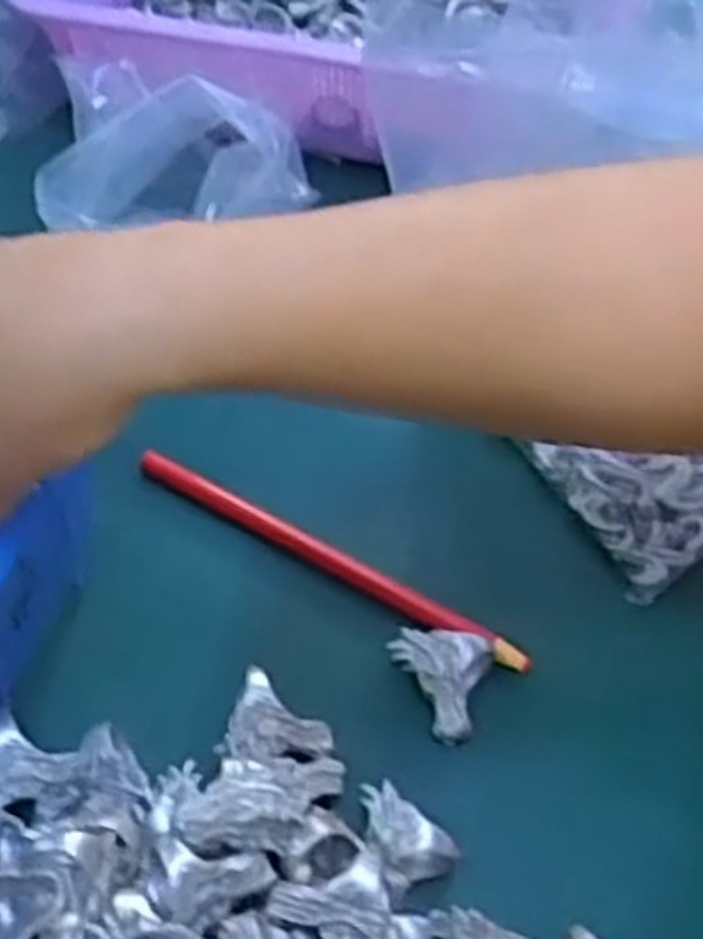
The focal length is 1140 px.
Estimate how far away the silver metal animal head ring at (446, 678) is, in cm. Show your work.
Opposite edges: (441, 630), (441, 741)
Real span parallel to the image plane: about 4.0 cm
Span in pixels = 741 - 630 = 111 px
Depth = focal length * real span / span in pixels = 1140 * 4.0 / 111 = 41.1 cm
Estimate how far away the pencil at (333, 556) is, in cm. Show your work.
Opposite edges: (141, 460), (530, 667)
Real span parallel to the image plane: about 17.0 cm
Span in pixels = sqrt((530 - 141)^2 + (667 - 460)^2) = 441 px
Depth = focal length * real span / span in pixels = 1140 * 17.0 / 441 = 43.9 cm
